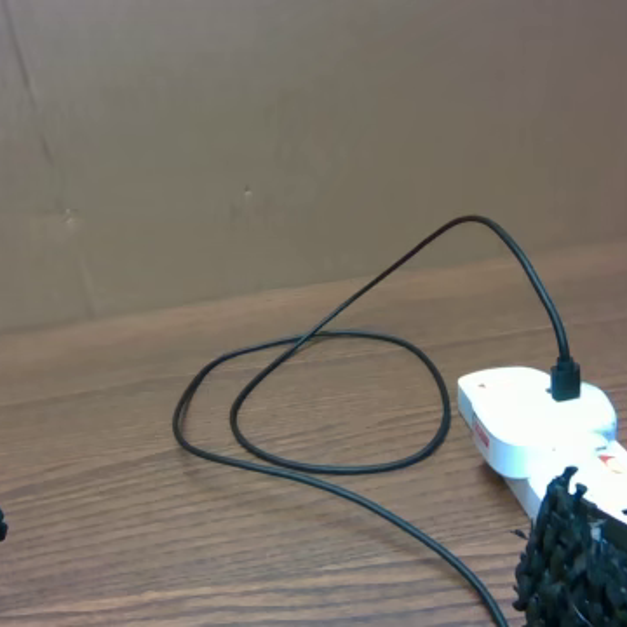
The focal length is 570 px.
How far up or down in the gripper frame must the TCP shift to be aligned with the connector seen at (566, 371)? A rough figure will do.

down by 8cm

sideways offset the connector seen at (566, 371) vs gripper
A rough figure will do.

right by 16cm

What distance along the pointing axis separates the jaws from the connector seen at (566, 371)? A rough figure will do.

18cm

